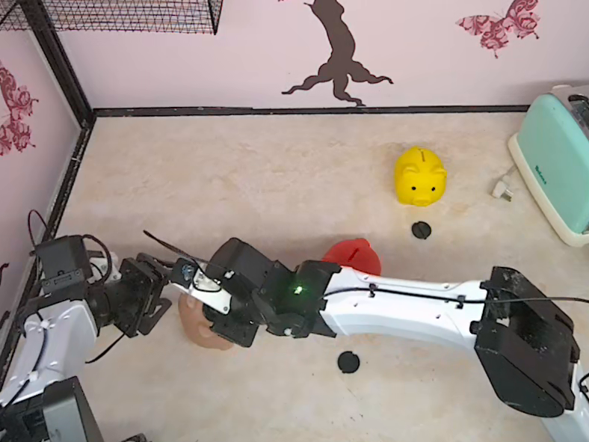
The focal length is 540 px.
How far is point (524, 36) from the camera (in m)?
1.160
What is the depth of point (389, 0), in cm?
108.2
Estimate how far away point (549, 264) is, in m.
1.015
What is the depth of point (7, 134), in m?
0.980
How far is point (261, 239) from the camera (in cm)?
102.0
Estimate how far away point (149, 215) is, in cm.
106.0
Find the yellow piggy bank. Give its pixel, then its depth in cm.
(421, 180), 101.8 cm
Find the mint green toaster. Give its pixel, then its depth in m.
(587, 158), 0.922 m
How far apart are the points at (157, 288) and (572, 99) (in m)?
0.791
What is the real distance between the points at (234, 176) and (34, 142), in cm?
39.3
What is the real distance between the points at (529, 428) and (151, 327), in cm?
58.7
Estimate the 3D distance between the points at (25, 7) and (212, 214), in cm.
52.7
